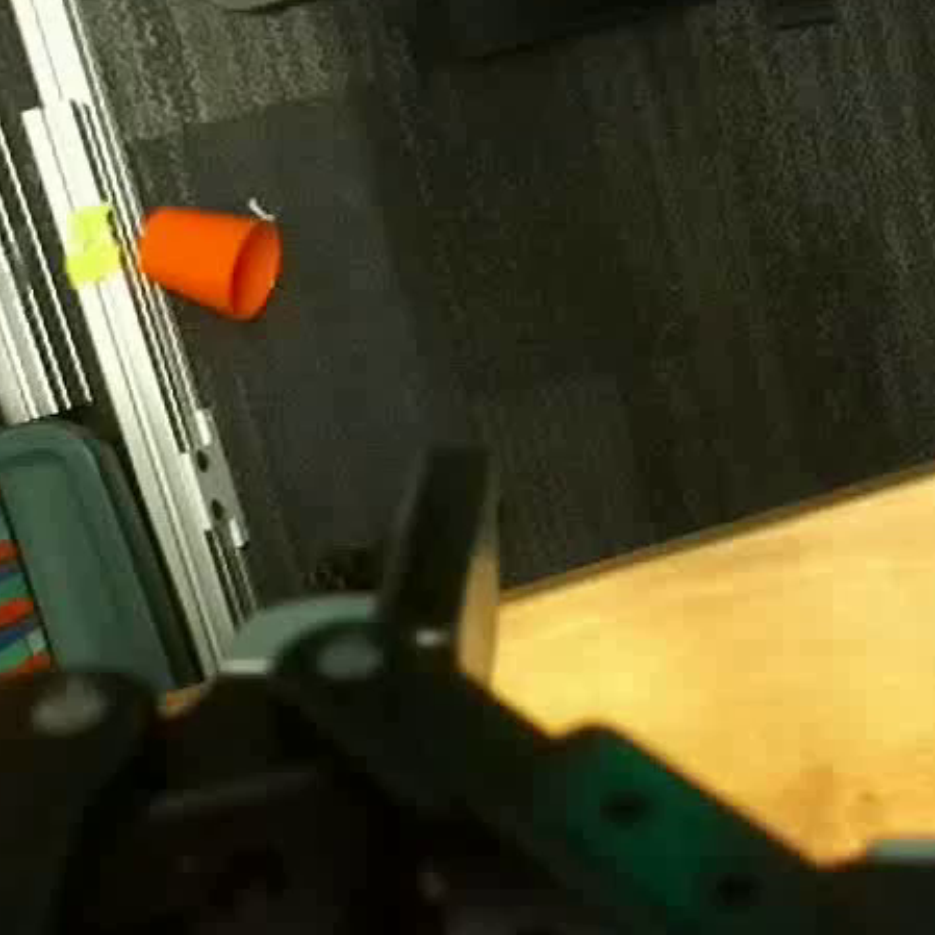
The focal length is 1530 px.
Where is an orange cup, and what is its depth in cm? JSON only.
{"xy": [211, 250], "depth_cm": 127.1}
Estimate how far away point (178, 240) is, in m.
1.28
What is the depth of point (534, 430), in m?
1.33
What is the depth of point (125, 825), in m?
0.10
